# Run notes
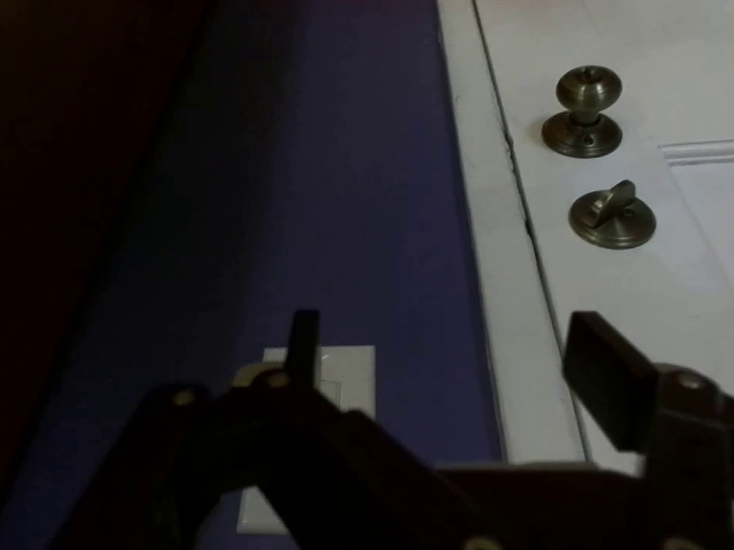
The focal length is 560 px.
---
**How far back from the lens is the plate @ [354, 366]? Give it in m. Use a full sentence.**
The z-distance from the camera to the plate @ [354, 366] is 0.381 meters.

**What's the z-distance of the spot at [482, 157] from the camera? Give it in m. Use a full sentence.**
The spot at [482, 157] has a depth from the camera of 0.488 meters.

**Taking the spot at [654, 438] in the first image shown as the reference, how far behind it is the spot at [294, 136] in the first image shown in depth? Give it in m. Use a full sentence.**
The distance from the camera to the spot at [294, 136] in the first image shown exceeds that to the spot at [654, 438] in the first image shown by 0.448 meters.

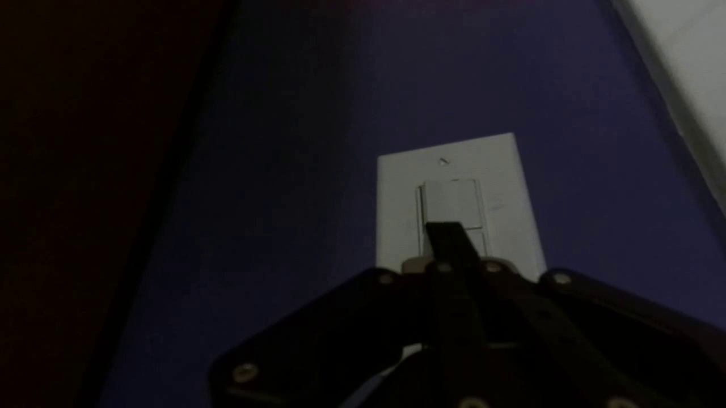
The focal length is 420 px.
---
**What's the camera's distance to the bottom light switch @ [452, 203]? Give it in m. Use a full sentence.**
The distance from the camera to the bottom light switch @ [452, 203] is 0.217 meters.

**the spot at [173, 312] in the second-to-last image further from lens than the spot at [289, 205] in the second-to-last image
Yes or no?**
No.

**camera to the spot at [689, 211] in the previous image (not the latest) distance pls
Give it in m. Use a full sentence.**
The z-distance from the camera to the spot at [689, 211] in the previous image (not the latest) is 0.452 meters.

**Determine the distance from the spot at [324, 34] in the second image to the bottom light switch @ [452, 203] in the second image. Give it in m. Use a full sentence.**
The vector from the spot at [324, 34] in the second image to the bottom light switch @ [452, 203] in the second image has a length of 0.194 meters.

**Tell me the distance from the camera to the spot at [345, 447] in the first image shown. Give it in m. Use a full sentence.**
Relative to the camera, the spot at [345, 447] in the first image shown sits at a depth of 0.090 meters.

